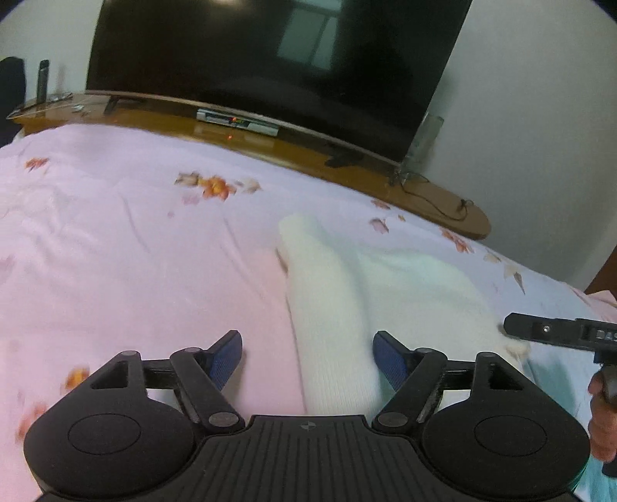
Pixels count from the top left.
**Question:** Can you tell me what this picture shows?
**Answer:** A black gripper is over a pale flowered sheet with a rumpled white cloth on it, while a hand holds a black tool at the right and a dark screen stands on a wooden shelf behind.

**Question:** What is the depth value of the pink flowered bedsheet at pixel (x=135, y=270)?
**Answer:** The depth is 18.2 cm.

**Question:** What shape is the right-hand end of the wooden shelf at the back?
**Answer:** Rounded, like a half circle

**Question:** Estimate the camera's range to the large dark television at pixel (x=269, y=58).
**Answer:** Around 67.3 cm.

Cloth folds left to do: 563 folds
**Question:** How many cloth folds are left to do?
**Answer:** There are 563 folds left to do.

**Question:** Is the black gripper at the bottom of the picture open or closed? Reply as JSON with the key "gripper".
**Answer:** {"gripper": "open"}

